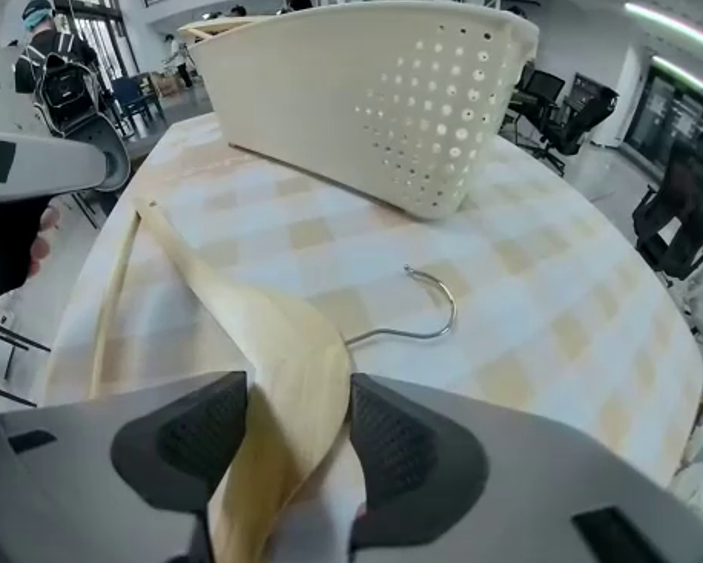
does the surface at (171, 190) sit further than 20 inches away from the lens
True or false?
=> false
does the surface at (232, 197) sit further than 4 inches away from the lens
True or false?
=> true
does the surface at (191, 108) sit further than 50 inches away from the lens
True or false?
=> true
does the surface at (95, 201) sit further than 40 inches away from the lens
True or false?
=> true
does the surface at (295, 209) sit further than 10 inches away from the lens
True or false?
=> false
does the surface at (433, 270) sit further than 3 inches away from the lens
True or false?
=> true
